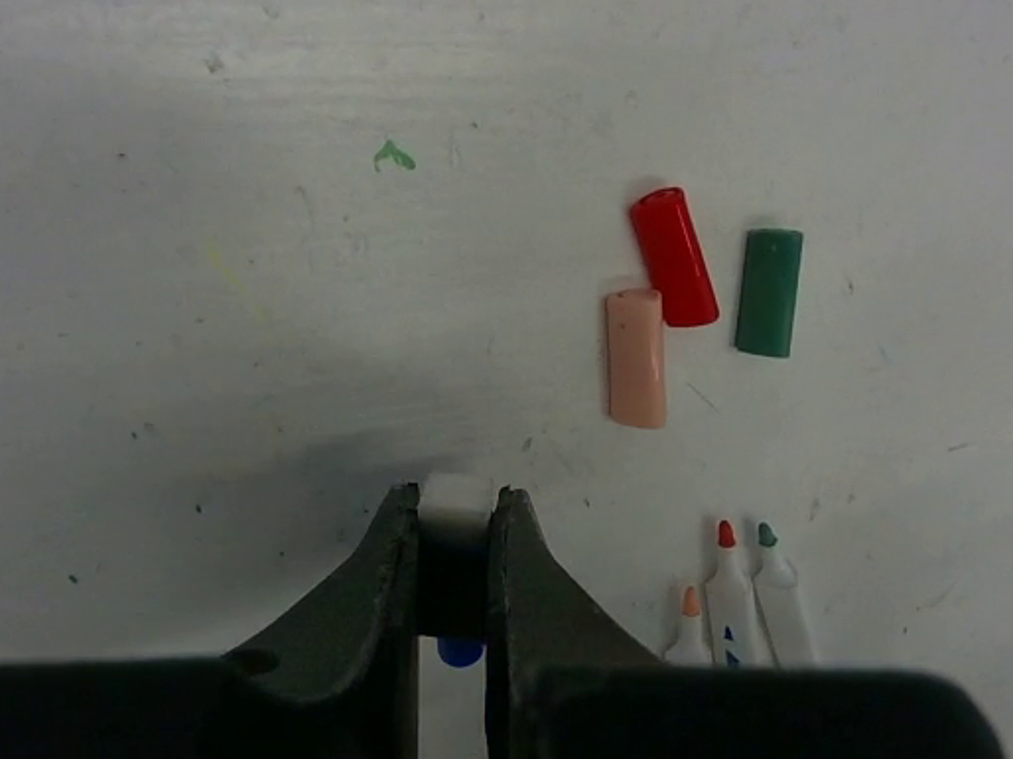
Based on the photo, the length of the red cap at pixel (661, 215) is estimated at 32 mm.
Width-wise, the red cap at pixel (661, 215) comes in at 12 mm.
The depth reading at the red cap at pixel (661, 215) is 167 mm.
